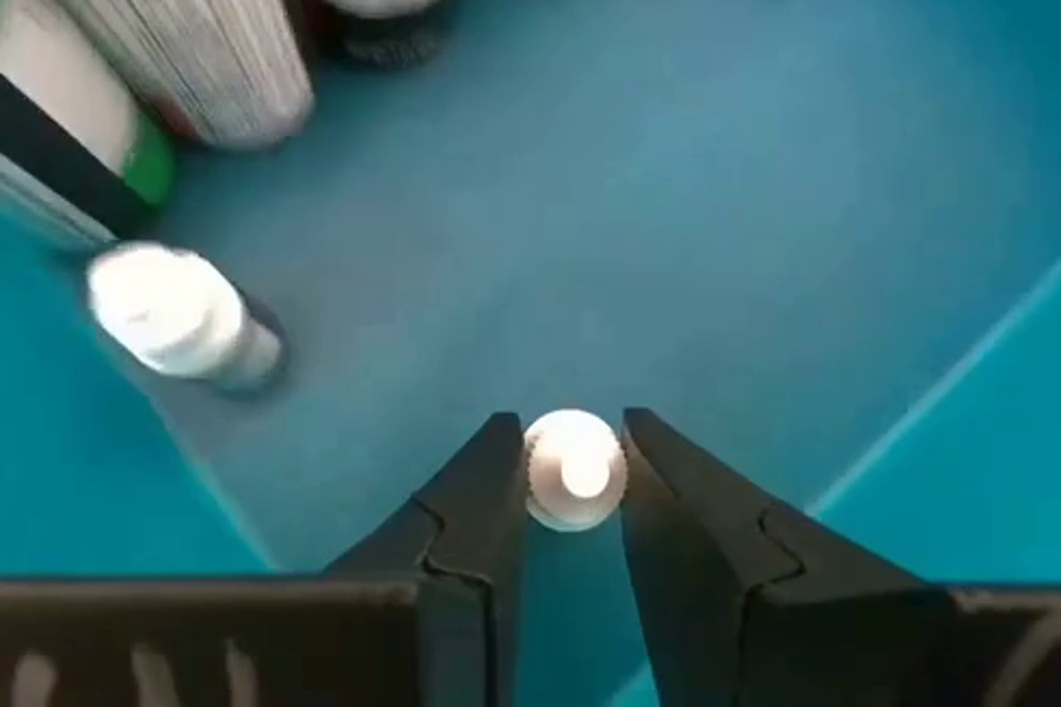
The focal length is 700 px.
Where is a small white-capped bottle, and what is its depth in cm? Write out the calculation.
Position in the image: (575, 455)
Edges: (575, 411), (575, 530)
Apparent span = 530 - 411 = 119 px
Physical span ≈ 1.6 cm
Distance = focal length × physical span / apparent span = 700 × 1.6 / 119 = 9.4 cm
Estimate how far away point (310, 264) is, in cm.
14.3
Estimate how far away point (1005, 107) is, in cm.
16.7
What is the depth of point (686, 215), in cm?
15.4
